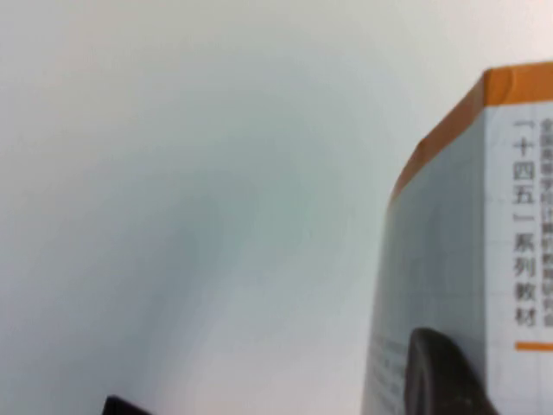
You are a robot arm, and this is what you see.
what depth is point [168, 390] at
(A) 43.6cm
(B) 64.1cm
A
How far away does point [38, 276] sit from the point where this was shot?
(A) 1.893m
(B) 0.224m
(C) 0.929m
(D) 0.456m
D
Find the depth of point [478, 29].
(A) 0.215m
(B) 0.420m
B
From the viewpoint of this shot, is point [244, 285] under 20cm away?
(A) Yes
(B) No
B
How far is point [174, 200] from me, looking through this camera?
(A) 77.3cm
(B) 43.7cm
B
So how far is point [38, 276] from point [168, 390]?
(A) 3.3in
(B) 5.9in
B
